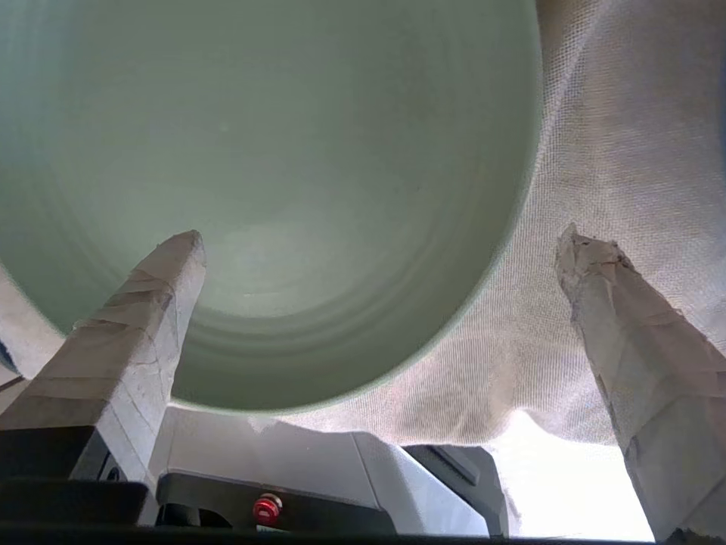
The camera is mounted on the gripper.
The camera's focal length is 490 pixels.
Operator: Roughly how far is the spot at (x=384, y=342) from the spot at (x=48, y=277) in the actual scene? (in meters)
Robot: Approx. 0.129 m.
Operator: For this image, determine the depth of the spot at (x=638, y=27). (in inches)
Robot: Approx. 5.1 in.
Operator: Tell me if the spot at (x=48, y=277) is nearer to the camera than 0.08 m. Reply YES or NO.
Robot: NO.
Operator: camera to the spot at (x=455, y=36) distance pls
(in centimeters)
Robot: Approx. 14.1 cm.
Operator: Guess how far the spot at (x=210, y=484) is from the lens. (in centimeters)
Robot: Approx. 52.9 cm.
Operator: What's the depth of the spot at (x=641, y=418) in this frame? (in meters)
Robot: Approx. 0.089 m.
